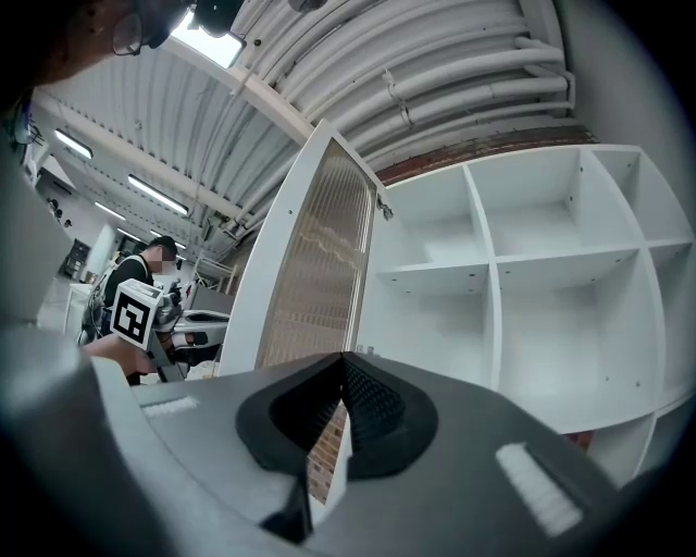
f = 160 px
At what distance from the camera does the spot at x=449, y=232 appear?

51 cm

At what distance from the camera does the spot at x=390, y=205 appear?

52 cm

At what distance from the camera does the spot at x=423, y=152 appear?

86 cm

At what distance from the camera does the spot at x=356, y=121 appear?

73 cm

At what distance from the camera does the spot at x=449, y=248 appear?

50 cm

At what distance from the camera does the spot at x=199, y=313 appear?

21 cm

